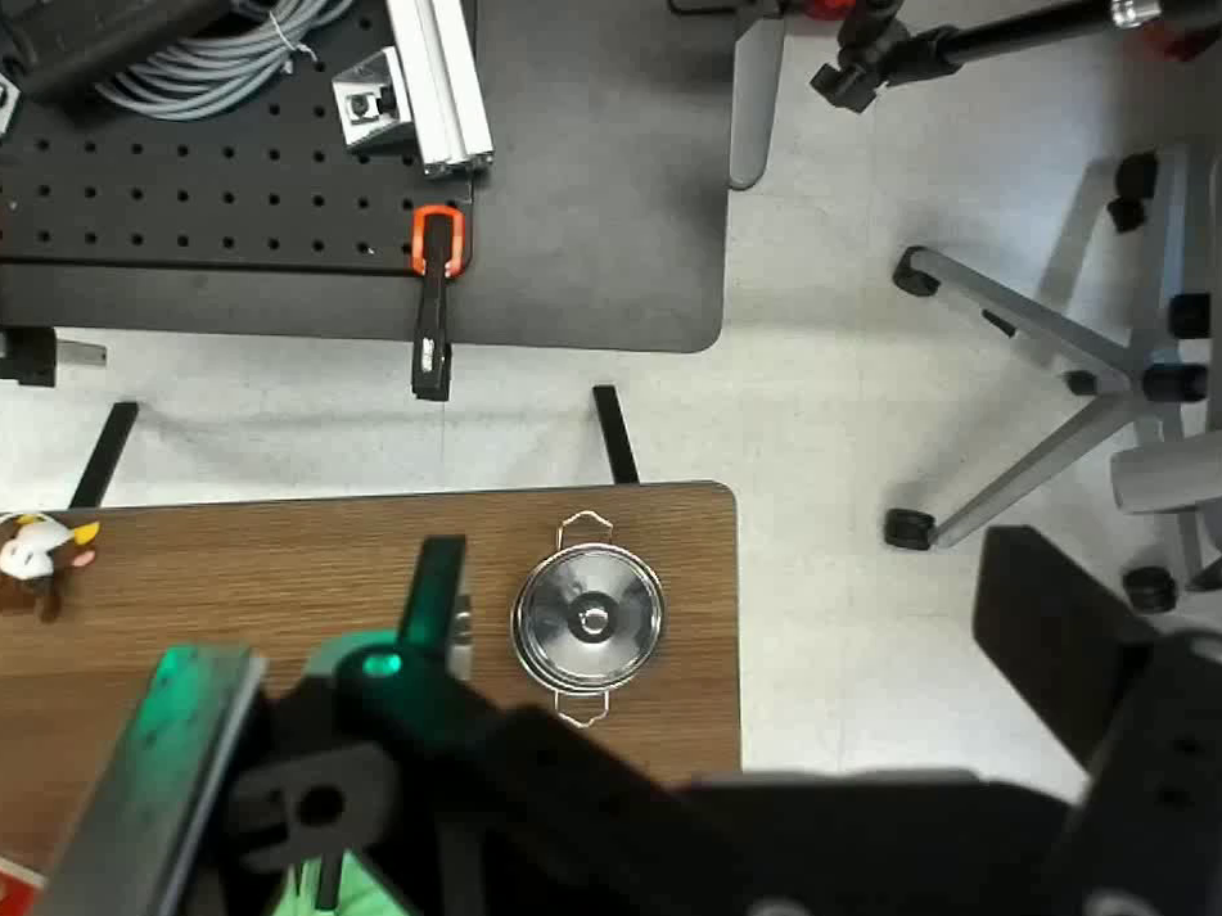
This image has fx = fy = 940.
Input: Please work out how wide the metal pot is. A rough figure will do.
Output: approximately 9 centimetres
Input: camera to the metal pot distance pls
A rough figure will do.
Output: approximately 61 centimetres
